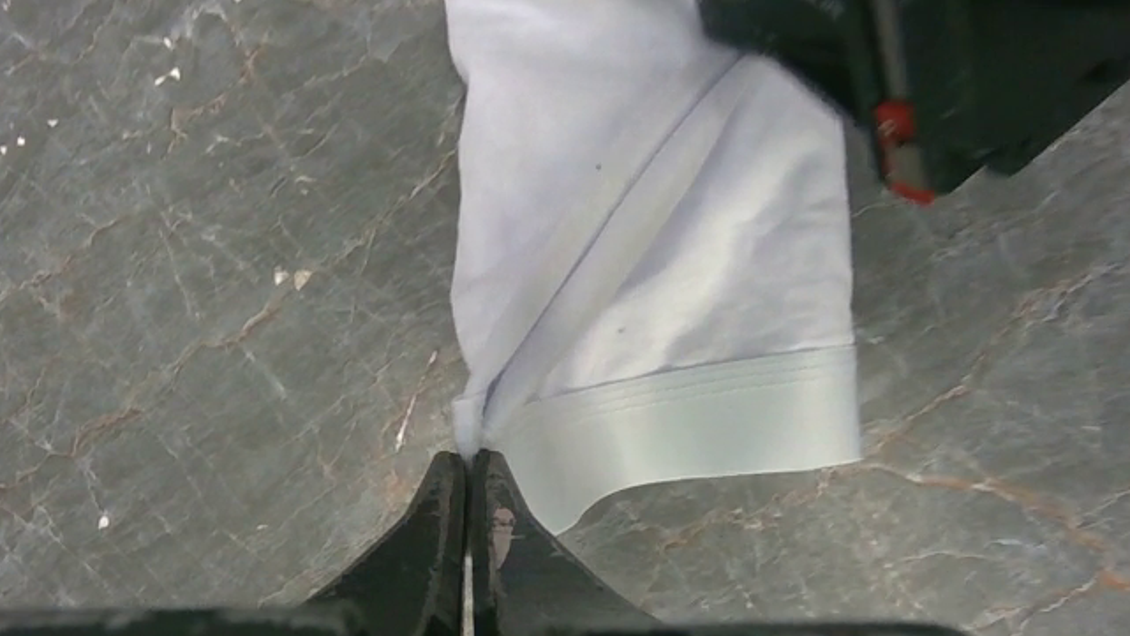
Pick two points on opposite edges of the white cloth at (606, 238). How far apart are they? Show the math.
True span: about 10.5 cm
Edge pixels: (458, 242), (846, 232)
Apparent span = sqrt((846 - 458)^2 + (242 - 232)^2) = 388 px
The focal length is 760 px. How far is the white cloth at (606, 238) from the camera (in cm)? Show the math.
Depth = focal length * true span / apparent span = 760 * 10.5 / 388 = 20.6 cm
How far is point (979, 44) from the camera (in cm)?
10.1
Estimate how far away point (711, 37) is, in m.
0.197
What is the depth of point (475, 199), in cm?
21.8
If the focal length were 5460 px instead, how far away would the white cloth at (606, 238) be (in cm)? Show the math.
Depth = focal length * true span / apparent span = 5460 * 10.5 / 388 = 147.8 cm
